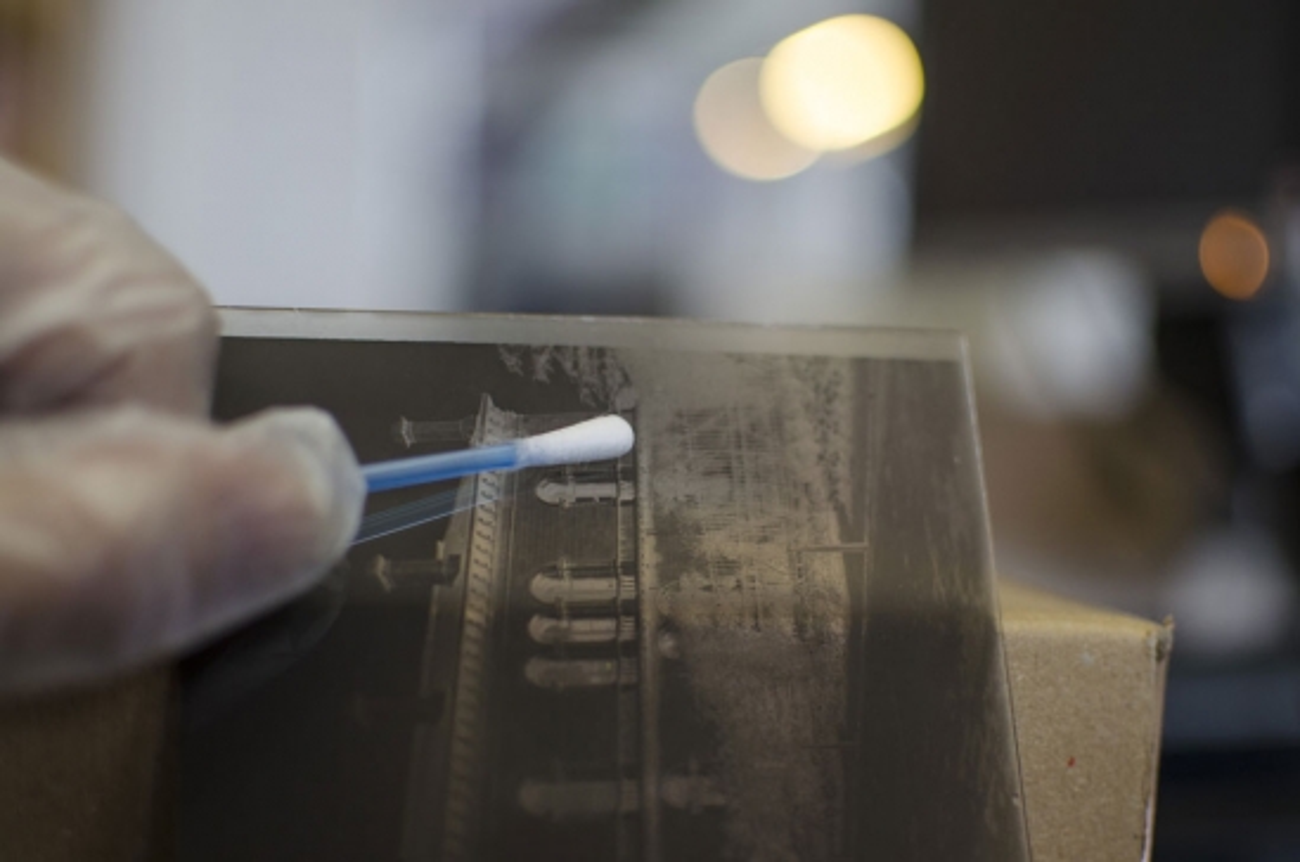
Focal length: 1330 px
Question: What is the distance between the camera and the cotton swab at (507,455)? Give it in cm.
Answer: That's 17.1 cm.

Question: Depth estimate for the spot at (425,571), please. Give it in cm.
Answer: Its depth is about 16.7 cm.

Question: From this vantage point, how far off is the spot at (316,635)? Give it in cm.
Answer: I'd estimate 16.4 cm.

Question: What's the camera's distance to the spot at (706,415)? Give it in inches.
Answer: It's roughly 7.0 in from the lens.

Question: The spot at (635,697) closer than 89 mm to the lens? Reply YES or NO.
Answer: NO

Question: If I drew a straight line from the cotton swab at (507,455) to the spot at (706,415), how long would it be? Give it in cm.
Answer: Roughly 2.7 cm.

